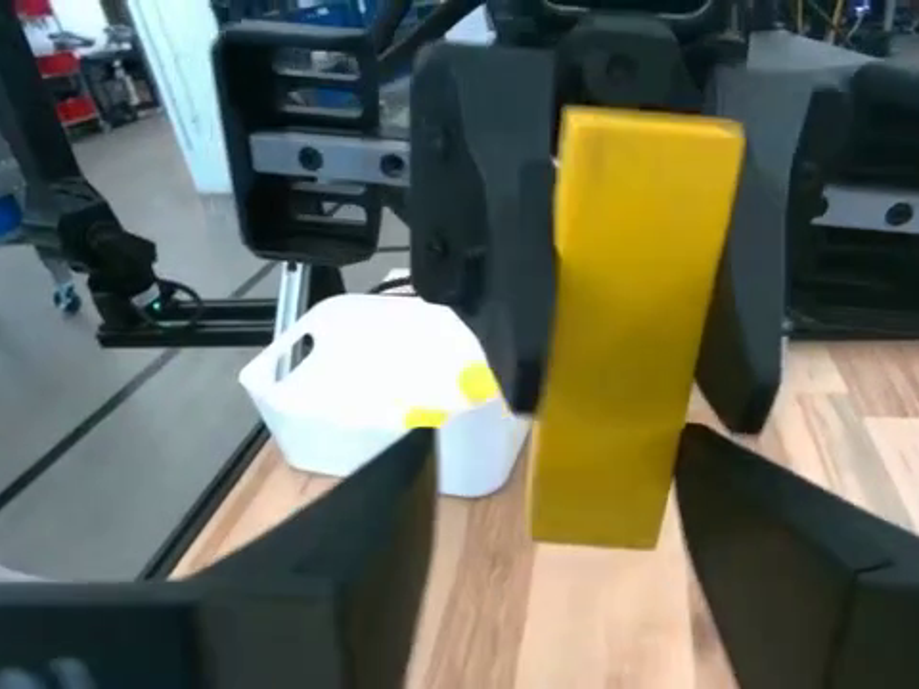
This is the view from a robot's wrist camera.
the yellow block at column 632, row 328 position wrt fingertips	0.4 in right, 1.0 in up, 0.2 in back
